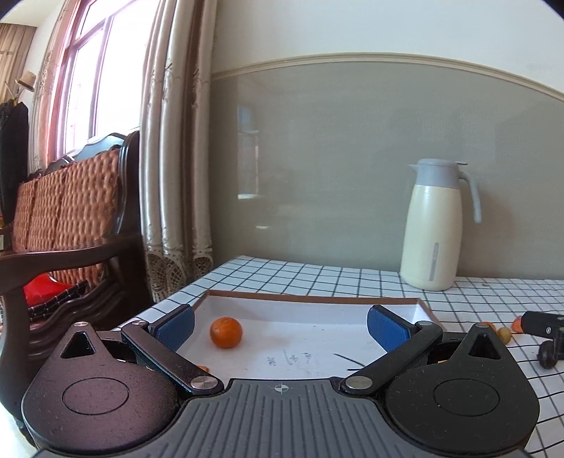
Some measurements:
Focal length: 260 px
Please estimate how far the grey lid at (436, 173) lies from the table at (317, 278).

about 340 mm

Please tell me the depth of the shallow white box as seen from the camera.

about 377 mm

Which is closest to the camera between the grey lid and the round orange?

the round orange

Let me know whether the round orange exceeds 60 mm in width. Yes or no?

no

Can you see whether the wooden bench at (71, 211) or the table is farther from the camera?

the wooden bench

